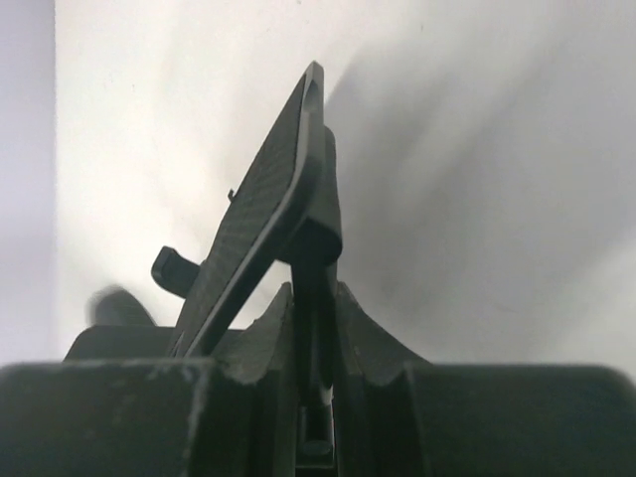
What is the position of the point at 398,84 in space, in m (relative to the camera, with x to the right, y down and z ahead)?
(0.026, -0.053, 0.128)

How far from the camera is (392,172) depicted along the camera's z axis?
5.47 inches

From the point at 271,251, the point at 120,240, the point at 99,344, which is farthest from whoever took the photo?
the point at 120,240

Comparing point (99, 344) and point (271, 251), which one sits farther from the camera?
point (99, 344)

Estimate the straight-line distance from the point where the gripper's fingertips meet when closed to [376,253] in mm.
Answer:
28

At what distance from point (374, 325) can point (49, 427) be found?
7.8 cm

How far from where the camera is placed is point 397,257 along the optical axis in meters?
0.148

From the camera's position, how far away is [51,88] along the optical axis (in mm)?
285

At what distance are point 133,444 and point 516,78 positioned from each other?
12.1 centimetres

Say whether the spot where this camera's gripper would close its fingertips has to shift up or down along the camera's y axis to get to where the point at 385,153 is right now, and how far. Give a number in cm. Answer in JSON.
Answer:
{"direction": "up", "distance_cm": 5.0}

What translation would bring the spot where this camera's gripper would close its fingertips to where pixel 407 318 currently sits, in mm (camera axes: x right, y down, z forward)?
(36, 12, 3)

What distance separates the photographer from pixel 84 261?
1.209 feet

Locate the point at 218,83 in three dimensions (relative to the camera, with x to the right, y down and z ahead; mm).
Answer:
(-48, -75, 182)

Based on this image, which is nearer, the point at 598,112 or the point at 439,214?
the point at 598,112

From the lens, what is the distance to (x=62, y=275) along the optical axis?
429 millimetres

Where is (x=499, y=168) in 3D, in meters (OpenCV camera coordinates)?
(0.054, -0.023, 0.116)

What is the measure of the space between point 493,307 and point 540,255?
0.024 meters

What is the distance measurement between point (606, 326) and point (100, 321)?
341 millimetres

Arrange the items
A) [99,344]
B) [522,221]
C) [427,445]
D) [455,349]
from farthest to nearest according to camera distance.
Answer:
[99,344]
[455,349]
[522,221]
[427,445]

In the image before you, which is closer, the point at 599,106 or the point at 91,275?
the point at 599,106

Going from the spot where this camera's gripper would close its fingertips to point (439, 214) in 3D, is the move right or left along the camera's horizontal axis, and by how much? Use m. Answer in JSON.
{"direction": "right", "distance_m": 0.043}

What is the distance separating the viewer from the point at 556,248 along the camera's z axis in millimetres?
113

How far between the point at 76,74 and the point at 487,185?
0.279 metres

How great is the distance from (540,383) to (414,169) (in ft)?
0.356

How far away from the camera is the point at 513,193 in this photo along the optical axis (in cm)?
11.6

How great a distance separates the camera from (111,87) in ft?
0.794

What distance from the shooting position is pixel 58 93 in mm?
289
